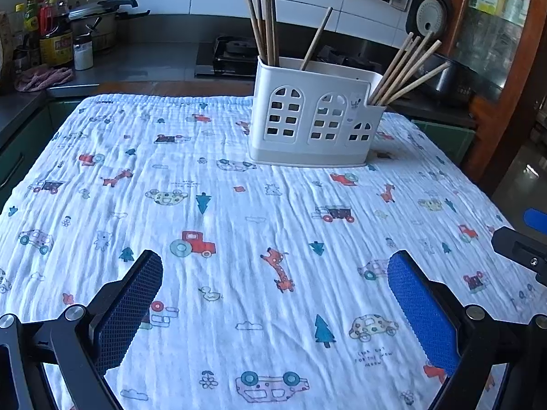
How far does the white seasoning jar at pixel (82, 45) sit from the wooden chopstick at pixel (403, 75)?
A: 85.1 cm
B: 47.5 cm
A: 85.1 cm
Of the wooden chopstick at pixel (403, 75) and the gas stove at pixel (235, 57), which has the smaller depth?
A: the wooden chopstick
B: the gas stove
A: the wooden chopstick
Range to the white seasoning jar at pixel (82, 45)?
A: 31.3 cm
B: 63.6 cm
B: 63.6 cm
